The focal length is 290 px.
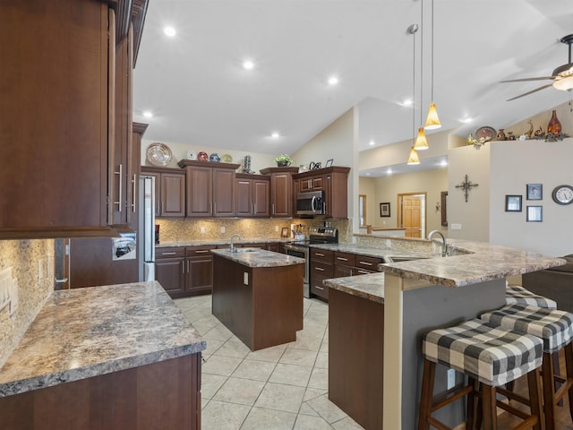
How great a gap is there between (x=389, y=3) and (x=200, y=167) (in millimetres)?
3676

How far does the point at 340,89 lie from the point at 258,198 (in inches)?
99.8

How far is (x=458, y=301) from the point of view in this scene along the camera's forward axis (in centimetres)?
177

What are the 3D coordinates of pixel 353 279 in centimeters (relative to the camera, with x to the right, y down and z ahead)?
(49, 47, 212)

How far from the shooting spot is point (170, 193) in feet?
16.4

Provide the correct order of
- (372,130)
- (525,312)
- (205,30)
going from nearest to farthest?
(525,312), (205,30), (372,130)

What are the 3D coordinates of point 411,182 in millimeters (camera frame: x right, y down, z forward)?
(3790, -992, 8859)

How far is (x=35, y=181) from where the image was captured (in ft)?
2.48

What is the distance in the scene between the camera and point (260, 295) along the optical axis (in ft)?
9.82

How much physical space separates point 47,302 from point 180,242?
3.72 metres

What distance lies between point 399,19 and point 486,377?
3.44 m

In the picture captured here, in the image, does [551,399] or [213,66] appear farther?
[213,66]

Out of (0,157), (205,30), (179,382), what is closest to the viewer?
(0,157)

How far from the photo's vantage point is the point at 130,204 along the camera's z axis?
140cm

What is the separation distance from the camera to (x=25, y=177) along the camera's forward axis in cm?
75

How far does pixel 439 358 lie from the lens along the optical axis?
1449 mm

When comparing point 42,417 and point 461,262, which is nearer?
point 42,417

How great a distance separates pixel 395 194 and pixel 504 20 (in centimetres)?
642

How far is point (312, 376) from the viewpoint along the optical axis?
2.49 metres

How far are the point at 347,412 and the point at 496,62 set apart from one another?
14.7 feet

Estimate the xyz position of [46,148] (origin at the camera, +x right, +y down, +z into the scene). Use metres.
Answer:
(-0.64, -0.18, 0.77)

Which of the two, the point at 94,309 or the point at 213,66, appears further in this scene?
the point at 213,66

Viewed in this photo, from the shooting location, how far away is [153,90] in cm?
406
